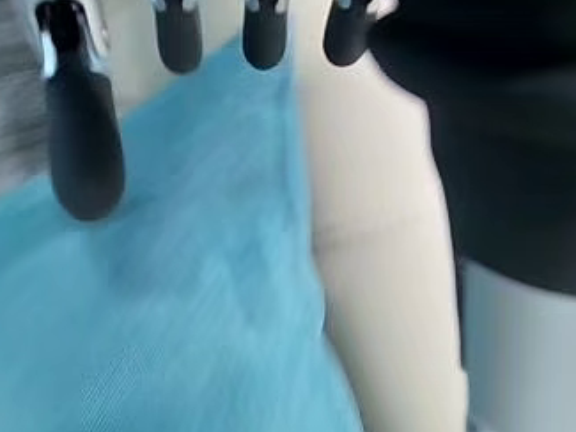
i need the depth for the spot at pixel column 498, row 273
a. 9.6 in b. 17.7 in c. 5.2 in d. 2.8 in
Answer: d. 2.8 in
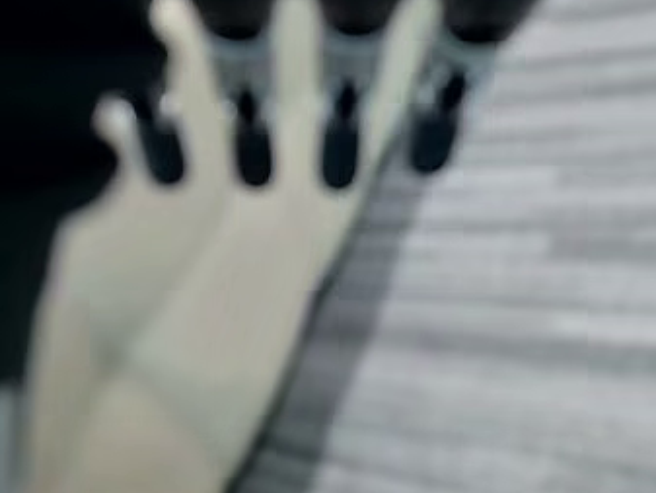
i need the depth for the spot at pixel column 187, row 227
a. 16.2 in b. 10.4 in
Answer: a. 16.2 in
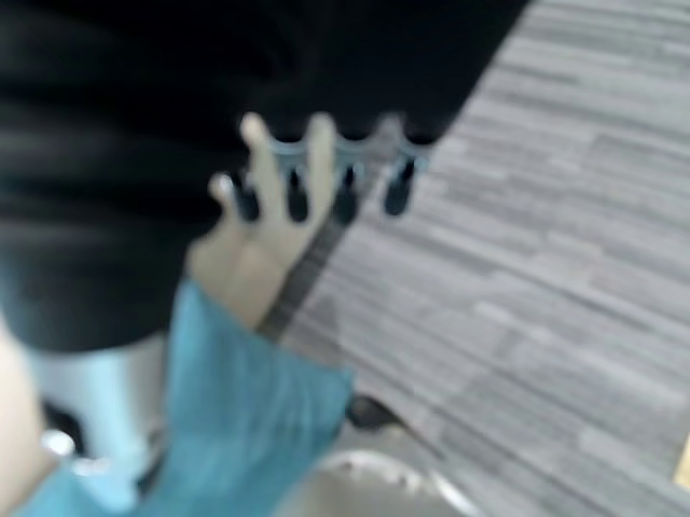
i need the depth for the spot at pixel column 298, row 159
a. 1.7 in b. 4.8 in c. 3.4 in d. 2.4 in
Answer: b. 4.8 in
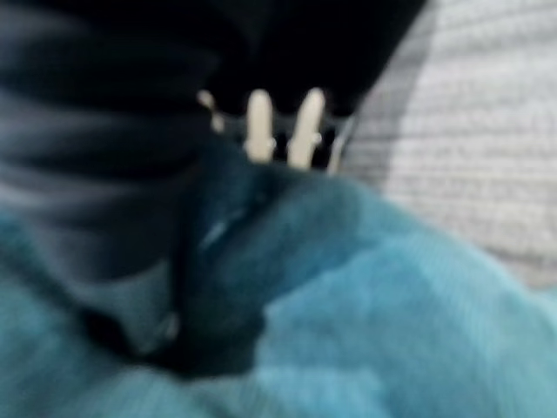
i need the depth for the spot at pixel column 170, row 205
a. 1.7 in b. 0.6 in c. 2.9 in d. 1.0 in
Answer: c. 2.9 in
